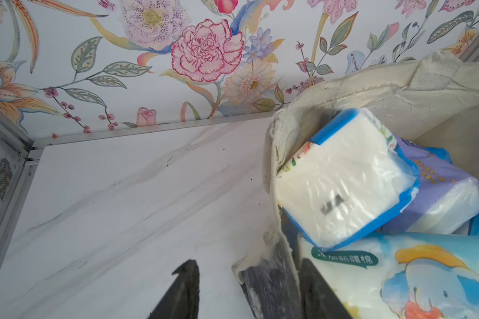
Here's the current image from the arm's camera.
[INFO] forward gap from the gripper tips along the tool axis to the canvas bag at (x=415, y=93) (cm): 14
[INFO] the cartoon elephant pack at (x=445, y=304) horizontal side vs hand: right
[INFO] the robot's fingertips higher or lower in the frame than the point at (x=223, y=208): lower
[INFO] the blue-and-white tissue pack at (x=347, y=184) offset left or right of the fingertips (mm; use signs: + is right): +64
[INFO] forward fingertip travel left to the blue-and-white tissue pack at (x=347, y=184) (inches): 2
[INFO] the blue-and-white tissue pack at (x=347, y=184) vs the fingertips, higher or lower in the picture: higher
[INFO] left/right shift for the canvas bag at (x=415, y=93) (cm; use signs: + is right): +16
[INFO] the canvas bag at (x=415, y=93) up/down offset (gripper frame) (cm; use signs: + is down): -4
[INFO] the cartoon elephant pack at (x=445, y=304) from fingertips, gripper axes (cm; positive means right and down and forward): (+12, +5, +2)
